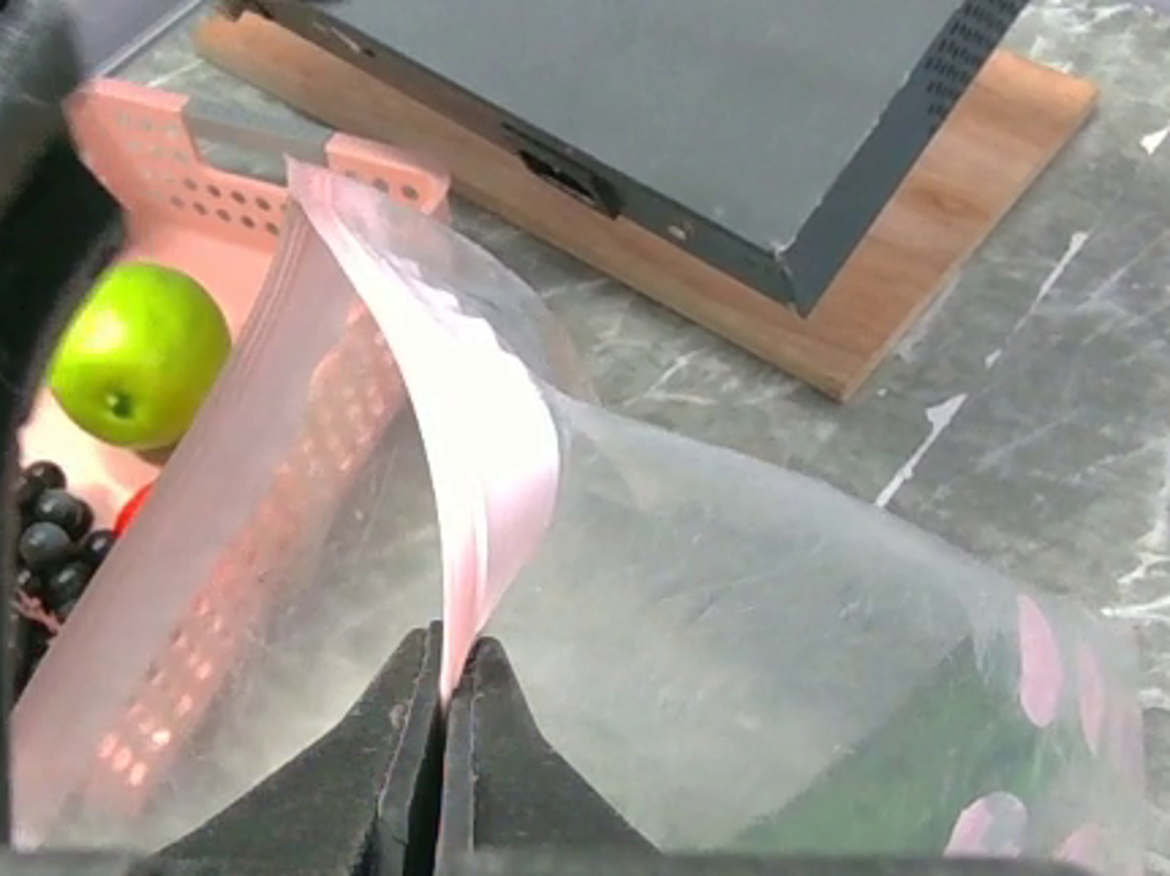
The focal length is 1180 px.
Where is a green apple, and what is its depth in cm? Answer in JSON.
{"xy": [142, 346], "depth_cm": 47.6}
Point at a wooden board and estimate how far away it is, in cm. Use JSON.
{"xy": [1024, 107], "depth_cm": 56.1}
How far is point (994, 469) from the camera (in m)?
0.476
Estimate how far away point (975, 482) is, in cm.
47.4
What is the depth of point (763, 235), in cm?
26.0
